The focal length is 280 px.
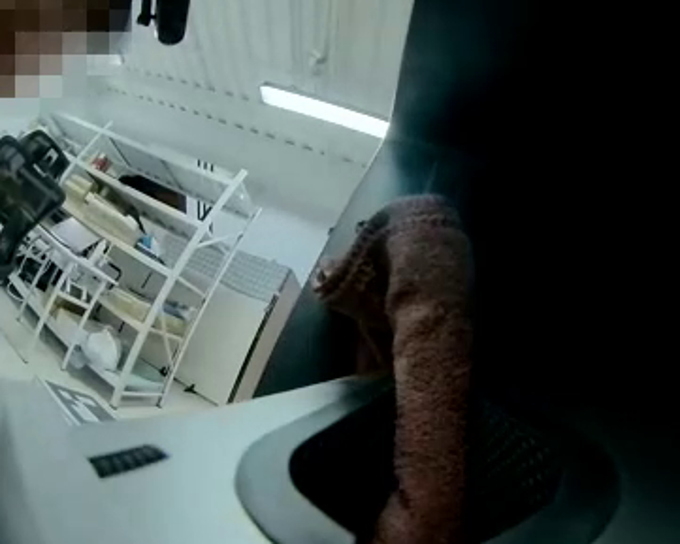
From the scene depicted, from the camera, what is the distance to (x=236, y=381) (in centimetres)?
310.9

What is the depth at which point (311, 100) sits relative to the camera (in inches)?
76.47

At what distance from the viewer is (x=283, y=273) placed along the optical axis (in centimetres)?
354.5

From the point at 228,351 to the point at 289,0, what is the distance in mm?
3339

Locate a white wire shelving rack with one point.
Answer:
[129, 247]

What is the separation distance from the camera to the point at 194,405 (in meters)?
2.935

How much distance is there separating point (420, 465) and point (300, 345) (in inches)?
2.91

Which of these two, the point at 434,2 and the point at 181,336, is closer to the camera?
the point at 434,2

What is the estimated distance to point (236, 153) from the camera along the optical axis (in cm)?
344.4

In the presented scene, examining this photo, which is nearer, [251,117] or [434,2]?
[434,2]

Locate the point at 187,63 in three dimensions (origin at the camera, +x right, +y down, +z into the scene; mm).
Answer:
(-1886, -2216, 2726)

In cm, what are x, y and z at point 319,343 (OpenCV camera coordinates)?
(-1.0, 3.3, 13.5)

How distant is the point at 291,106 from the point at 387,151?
2287 millimetres

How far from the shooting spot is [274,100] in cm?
208.7

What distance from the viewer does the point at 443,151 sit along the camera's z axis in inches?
6.26

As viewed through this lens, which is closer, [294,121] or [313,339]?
[313,339]

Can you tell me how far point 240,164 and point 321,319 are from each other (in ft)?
12.488

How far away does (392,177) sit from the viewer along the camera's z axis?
0.164m
